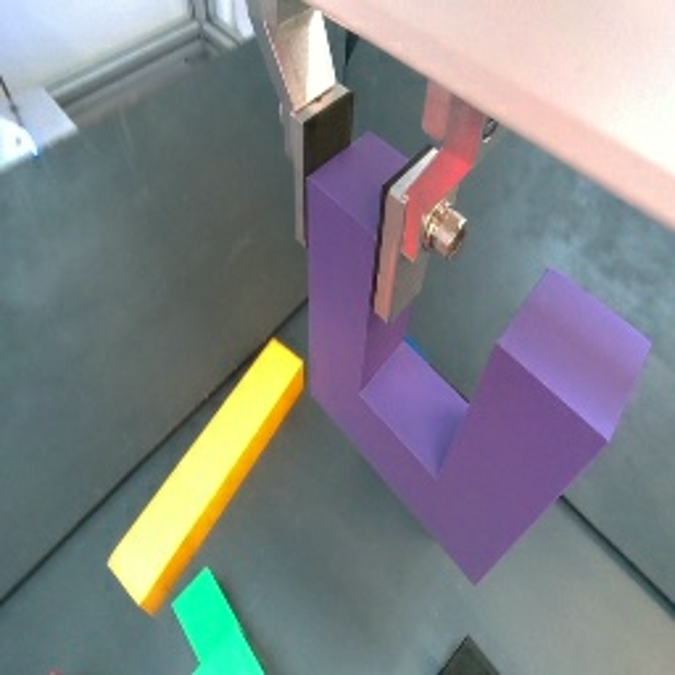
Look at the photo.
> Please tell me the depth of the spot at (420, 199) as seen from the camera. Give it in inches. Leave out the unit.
4.6
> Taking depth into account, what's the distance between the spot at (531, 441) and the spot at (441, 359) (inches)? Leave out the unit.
12.0
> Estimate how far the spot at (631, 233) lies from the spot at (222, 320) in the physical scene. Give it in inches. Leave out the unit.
14.6
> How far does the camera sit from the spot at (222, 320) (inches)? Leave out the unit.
16.3
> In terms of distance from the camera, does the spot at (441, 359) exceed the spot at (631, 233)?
yes
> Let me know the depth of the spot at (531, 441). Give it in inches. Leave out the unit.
4.8
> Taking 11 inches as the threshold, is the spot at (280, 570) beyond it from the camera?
yes
